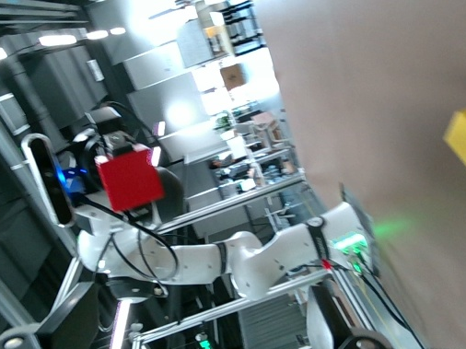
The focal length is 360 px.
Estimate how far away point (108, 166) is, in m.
0.309
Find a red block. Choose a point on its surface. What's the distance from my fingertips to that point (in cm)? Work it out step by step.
Where the fingertips would meet: pixel (206, 293), depth ≈ 16.4 cm
Red block: pixel (132, 184), depth ≈ 31.1 cm
Ahead = object depth − fingertip depth = 31.1 − 16.4 = 14.7 cm
Right of the fingertips ≈ -7.4 cm
Down from the fingertips ≈ -4.1 cm
Straight-line distance = √(ahead² + right² + down²) = √(14.7² + (-7.4)² + (-4.1)²) = 17.0 cm
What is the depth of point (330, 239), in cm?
97.9
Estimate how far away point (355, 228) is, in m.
0.972
